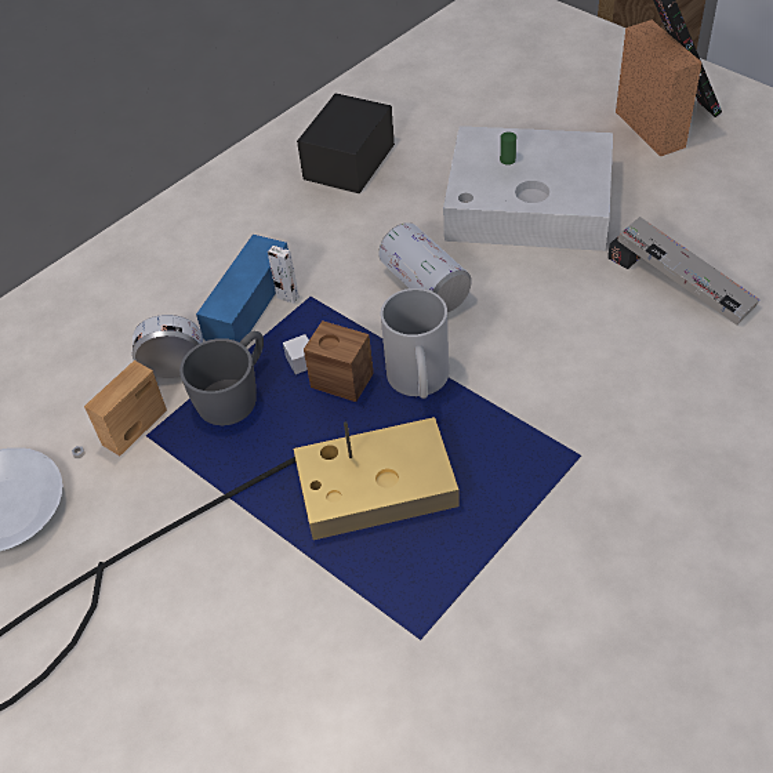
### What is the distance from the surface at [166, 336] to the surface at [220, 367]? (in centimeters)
~7.8 cm.

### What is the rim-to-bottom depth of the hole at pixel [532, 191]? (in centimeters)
~1.5 cm.

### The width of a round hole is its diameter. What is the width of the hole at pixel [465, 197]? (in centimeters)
~2.1 cm.

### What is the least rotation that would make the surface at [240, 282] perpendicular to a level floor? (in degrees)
~90°.

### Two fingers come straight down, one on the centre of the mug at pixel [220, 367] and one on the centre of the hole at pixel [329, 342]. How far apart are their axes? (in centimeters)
~13.5 cm.

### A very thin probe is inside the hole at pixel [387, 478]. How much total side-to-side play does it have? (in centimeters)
~2.6 cm.

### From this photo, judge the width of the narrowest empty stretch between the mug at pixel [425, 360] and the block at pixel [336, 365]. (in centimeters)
~1.6 cm.

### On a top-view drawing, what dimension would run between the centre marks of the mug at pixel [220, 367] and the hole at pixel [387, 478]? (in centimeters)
~24.5 cm.

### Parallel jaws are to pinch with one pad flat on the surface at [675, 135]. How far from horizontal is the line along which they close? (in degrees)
~0°.

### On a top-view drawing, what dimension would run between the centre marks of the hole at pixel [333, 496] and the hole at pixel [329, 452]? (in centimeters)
~6.0 cm.

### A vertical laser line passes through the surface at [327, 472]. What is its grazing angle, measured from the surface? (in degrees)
~90°.

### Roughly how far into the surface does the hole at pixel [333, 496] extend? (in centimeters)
~0.4 cm.

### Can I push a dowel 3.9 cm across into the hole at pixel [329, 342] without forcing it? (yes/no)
No.

